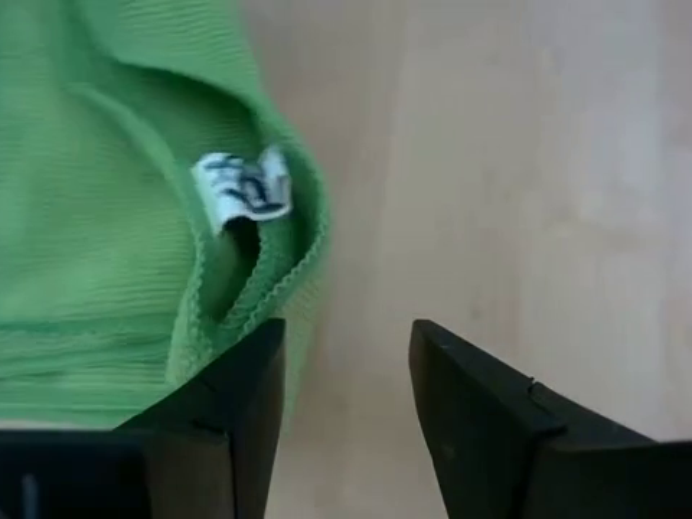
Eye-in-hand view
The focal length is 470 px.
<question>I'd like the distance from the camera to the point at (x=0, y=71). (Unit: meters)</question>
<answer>0.152 meters</answer>
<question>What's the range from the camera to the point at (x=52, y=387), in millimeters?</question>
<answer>133 millimeters</answer>
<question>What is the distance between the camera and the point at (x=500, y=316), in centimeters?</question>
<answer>15.3 centimeters</answer>
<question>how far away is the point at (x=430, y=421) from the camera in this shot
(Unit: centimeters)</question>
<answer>9.4 centimeters</answer>
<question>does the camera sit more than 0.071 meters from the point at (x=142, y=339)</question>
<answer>Yep</answer>
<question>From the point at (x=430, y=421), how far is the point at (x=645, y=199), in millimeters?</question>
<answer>123 millimeters</answer>
